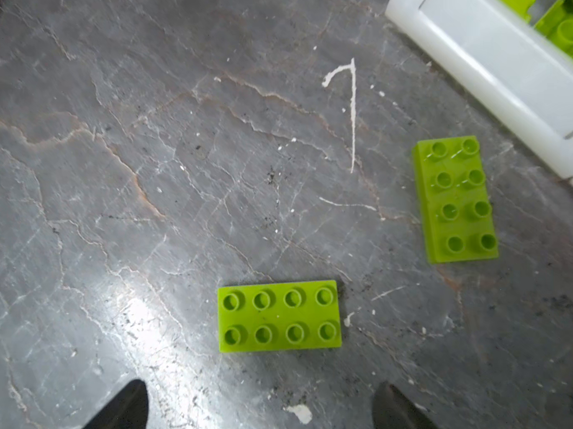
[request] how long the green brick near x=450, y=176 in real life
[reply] The real-world length of the green brick near x=450, y=176 comes to approximately 6.1 centimeters.
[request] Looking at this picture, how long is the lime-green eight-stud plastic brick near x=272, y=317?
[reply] Based on the photo, the length of the lime-green eight-stud plastic brick near x=272, y=317 is estimated at 6.2 centimeters.
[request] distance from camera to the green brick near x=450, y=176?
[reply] In this image, the depth of the green brick near x=450, y=176 is roughly 14.7 centimeters.
